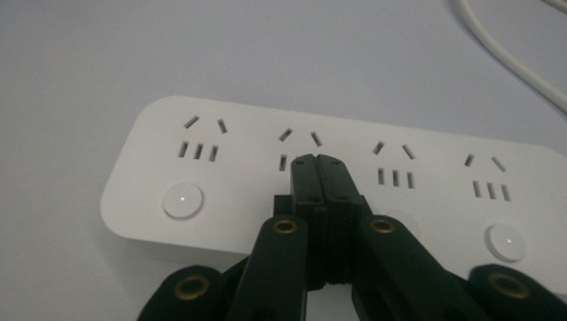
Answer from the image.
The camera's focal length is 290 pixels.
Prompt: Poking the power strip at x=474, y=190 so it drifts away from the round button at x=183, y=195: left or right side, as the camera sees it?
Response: left

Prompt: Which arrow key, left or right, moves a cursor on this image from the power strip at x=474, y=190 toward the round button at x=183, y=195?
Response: left

